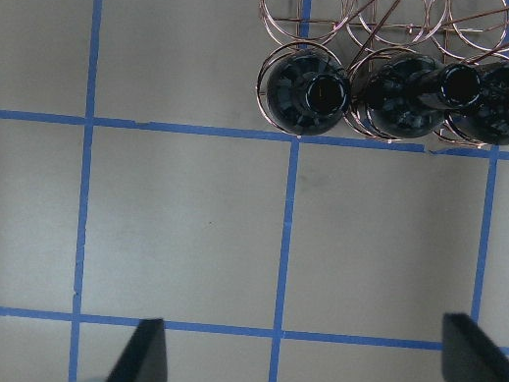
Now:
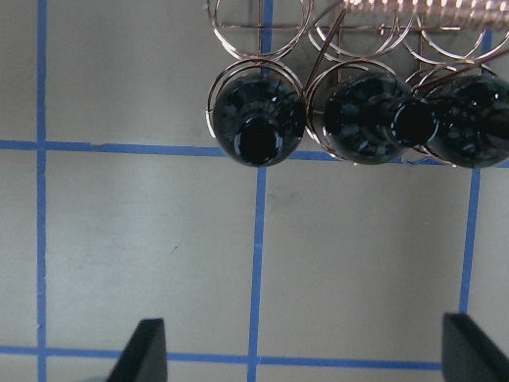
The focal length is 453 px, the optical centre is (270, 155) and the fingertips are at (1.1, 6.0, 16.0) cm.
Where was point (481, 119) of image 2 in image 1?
out of view
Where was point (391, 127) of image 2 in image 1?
[441, 89]
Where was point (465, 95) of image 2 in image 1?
[494, 78]
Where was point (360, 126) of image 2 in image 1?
[403, 98]
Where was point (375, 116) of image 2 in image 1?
[417, 88]
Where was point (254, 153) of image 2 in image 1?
[320, 108]
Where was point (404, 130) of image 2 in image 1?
[452, 91]
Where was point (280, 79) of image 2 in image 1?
[329, 56]
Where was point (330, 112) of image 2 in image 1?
[371, 91]
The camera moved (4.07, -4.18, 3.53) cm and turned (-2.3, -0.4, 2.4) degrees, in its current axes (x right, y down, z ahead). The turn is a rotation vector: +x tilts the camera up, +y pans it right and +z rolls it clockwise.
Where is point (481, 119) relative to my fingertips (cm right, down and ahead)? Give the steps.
Match in image 1: out of view, so can't triangulate
Depth by eye ≈ 31.6 cm
Right of the camera = (x - centre x) · depth / focal length = (481 - 270) · 31.6 / 453 = 14.7 cm
Down from the camera = (y - centre y) · depth / focal length = (119 - 155) · 31.6 / 453 = -2.5 cm
Offset = (right, down, depth) - fingertips = (14.7, -2.5, 31.6) - (1.1, 6.0, 16.0) = (13.6, -8.5, 15.6) cm
Would closing now pinch that exact spot? no
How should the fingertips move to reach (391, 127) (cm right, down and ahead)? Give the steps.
Match in image 1: (441, 89)
Lens distortion: small
Without the rotation = (441, 89) rotated by (2.3, 0.4, -2.4) degrees = (443, 63)
Shift in y = 63 - 127 = -64 px
Pixels from centre = 63 - 155 = -92 px
Depth = (focal length · move down - pixels from centre · move ahead) / shift = (453 · (-4.18) - (-92) · 3.53) / (-64) = (-1893.54 - (-324.76)) / (-64) = -1568.78 / (-64) = 24.5 cm
Right of the camera = (x - centre x) · depth / focal length = (391 - 270) · 24.5 / 453 = 6.5 cm
Down from the camera = (y - centre y) · depth / focal length = (127 - 155) · 24.5 / 453 = -1.5 cm
Offset = (right, down, depth) - fingertips = (6.5, -1.5, 24.5) - (1.1, 6.0, 16.0) = (5.4, -7.5, 8.5) cm
Would closing now pinch that exact spot? no
